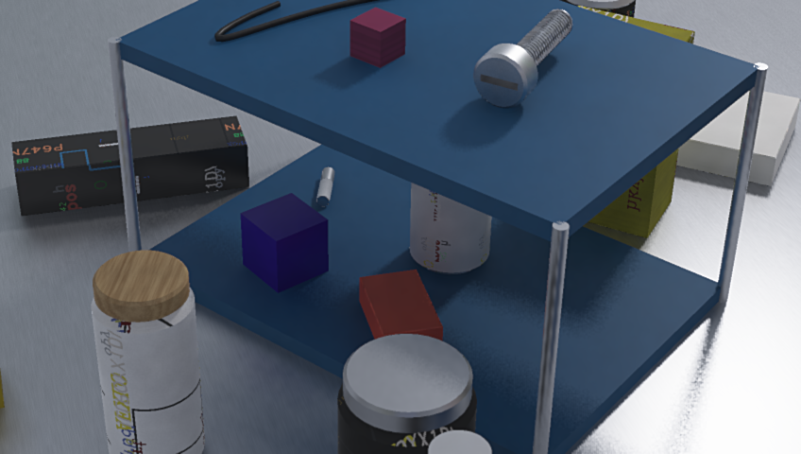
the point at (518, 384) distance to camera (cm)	101.5
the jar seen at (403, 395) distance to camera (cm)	81.3
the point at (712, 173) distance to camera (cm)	127.1
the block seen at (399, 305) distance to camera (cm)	104.9
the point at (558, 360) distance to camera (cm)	103.7
